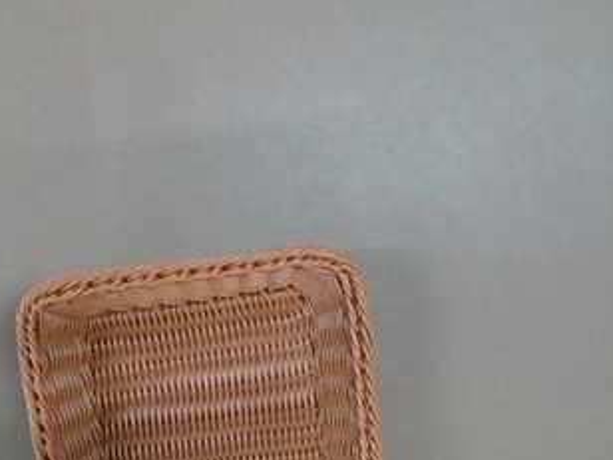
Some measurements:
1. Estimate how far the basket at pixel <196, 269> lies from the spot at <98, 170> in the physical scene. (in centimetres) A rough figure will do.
The segment joining the spot at <98, 170> and the basket at pixel <196, 269> has a length of 12 centimetres.
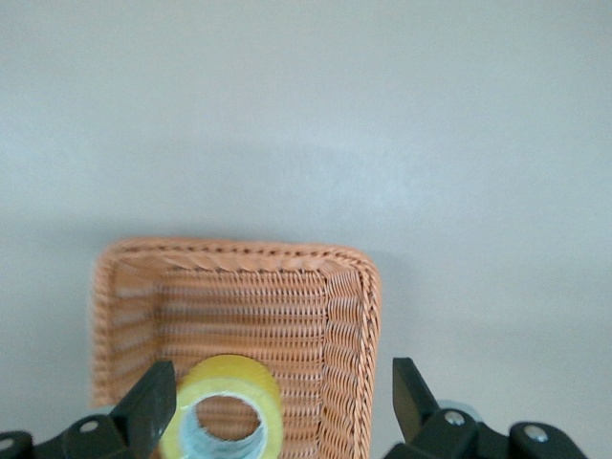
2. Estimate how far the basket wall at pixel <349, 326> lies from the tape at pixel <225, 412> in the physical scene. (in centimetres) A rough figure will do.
The segment joining the tape at pixel <225, 412> and the basket wall at pixel <349, 326> has a length of 16 centimetres.
